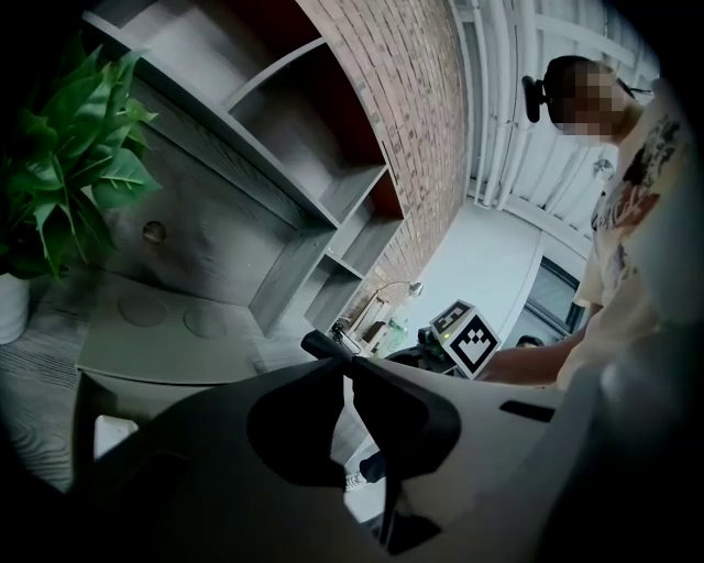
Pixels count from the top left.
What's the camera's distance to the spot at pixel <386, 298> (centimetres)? Maybe 139 centimetres.
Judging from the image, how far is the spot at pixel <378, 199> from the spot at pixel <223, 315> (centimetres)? Straight line: 59 centimetres.
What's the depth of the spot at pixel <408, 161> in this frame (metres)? 0.64 metres from the camera.
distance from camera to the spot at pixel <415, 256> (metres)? Maybe 1.37 metres.
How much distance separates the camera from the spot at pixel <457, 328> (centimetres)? 16 centimetres.
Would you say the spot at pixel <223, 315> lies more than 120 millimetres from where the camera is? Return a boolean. true
